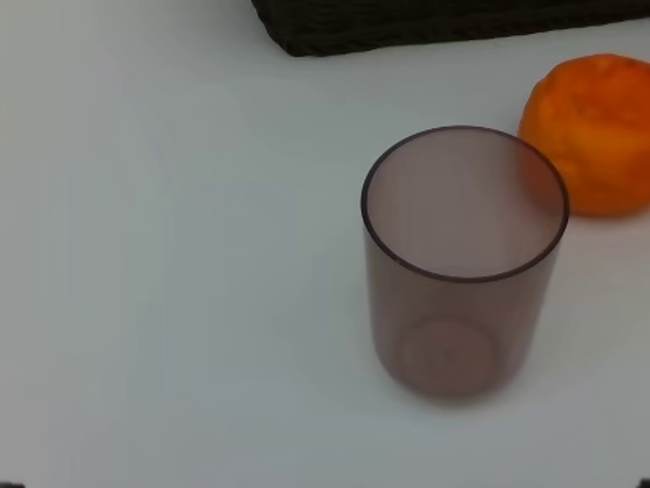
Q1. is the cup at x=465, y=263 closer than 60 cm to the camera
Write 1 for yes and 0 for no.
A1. 1

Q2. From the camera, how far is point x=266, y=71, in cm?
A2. Its depth is about 51.5 cm.

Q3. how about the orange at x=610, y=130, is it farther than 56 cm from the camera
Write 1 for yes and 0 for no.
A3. 0

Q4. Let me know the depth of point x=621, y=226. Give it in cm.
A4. Close to 44.6 cm.

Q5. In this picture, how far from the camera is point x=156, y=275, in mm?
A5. Roughly 439 mm.

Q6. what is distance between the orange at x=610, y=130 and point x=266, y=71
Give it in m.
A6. Estimated: 0.189 m.

